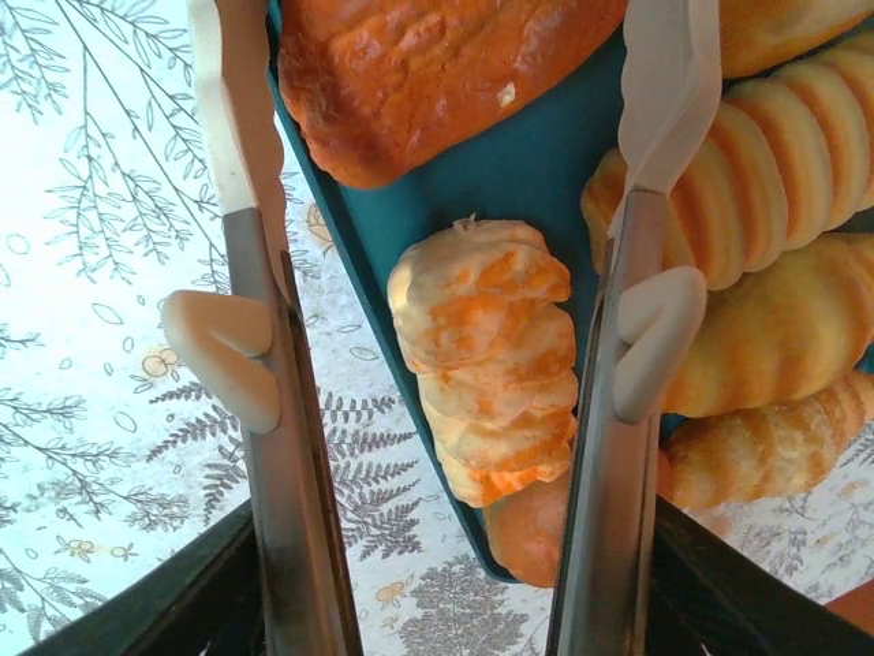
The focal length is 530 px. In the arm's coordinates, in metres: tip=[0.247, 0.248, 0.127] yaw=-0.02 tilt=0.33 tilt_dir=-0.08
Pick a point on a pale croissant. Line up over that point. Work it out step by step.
Pale croissant: at (486, 356)
Where the gripper would land: (340, 277)
Error right in the picture ≈ 0.037 m
Error up in the picture ≈ -0.014 m
Picture right, in the arm's axes = (cos(yaw), sin(yaw)) = (cos(-0.02), sin(-0.02)) = (1.000, -0.020)
Picture up, in the arm's axes = (-sin(yaw), cos(yaw)) = (0.020, 1.000)
Move = error right × picture right + error up × picture up = 0.037 × (1.000, -0.020) + (-0.014) × (0.020, 1.000) = (0.037, -0.015) m
Target = tip + move = (0.247, 0.248) + (0.037, -0.015) = (0.284, 0.233) m
Length of the move = √(0.037² + (-0.015)²) = 0.040 m
Lined up before the move (within 0.02 m)? 0.040 ≥ 0.02, so no
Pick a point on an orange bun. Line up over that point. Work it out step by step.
Orange bun: at (424, 69)
Where the gripper would land: (340, 277)
Error right in the picture ≈ 0.023 m
Error up in the picture ≈ 0.069 m
Picture right, in the arm's axes = (cos(yaw), sin(yaw)) = (cos(-0.02), sin(-0.02)) = (1.000, -0.020)
Picture up, in the arm's axes = (-sin(yaw), cos(yaw)) = (0.020, 1.000)
Move = error right × picture right + error up × picture up = 0.023 × (1.000, -0.020) + 0.069 × (0.020, 1.000) = (0.024, 0.069) m
Target = tip + move = (0.247, 0.248) + (0.024, 0.069) = (0.271, 0.317) m
Length of the move = √(0.024² + 0.069²) = 0.073 m
Lined up before the move (within 0.02 m)? 0.073 ≥ 0.02, so no
